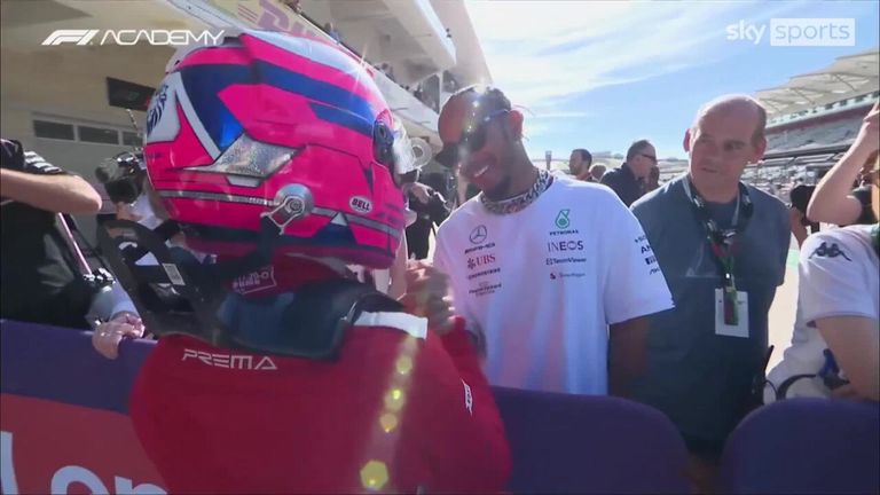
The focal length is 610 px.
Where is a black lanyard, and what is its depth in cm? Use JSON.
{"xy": [723, 241], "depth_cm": 129.7}
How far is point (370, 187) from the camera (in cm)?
79.9
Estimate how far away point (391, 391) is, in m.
0.66
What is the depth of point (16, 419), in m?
1.27
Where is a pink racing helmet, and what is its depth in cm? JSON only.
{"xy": [277, 150], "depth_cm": 74.3}
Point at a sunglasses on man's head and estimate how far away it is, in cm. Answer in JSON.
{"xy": [468, 141], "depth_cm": 115.4}
